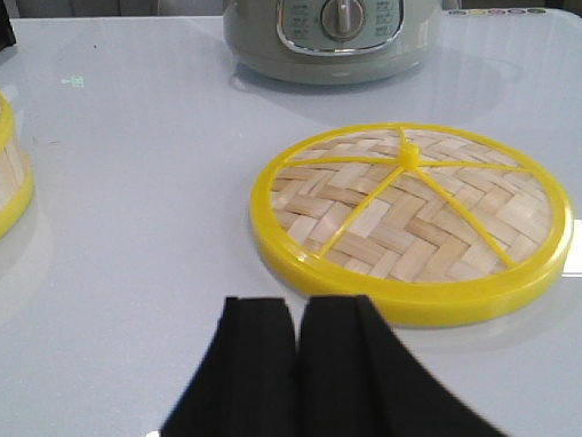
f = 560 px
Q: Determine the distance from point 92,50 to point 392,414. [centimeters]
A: 73.4
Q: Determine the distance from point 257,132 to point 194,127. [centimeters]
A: 6.2
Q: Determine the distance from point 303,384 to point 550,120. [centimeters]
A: 51.3
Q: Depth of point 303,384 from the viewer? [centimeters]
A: 9.0
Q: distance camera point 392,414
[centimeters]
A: 7.6
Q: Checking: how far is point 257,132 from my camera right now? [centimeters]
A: 52.3
